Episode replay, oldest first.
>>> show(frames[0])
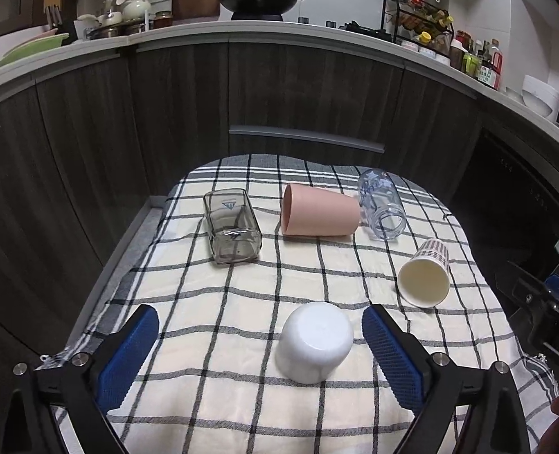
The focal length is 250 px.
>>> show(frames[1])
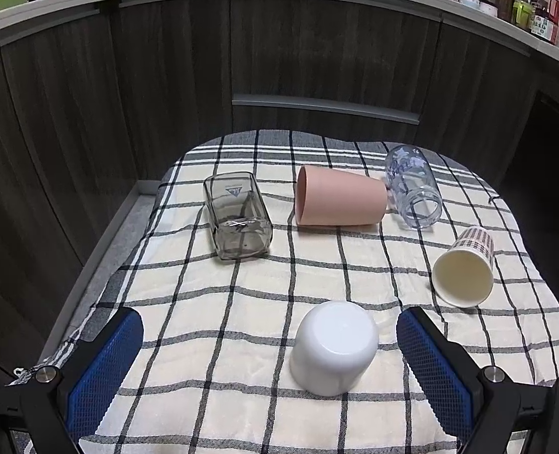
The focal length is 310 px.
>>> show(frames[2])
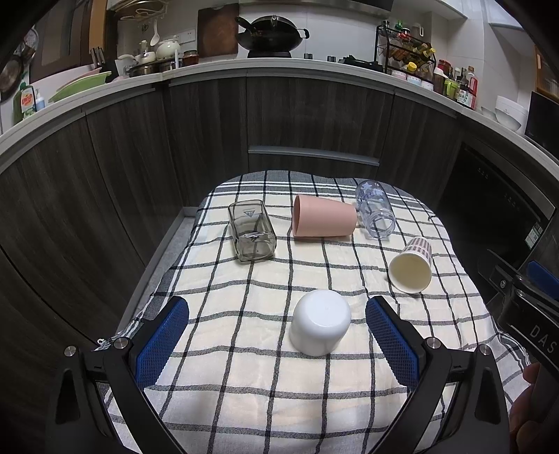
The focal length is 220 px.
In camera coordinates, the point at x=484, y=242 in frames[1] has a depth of 29.5 centimeters.
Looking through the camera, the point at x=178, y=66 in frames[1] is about 78.7 centimeters away.
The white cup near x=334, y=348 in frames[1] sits 20.1 centimeters from the camera.
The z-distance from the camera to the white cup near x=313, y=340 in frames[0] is 18.4 centimeters.
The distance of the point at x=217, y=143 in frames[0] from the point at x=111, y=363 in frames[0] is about 91.7 centimeters.
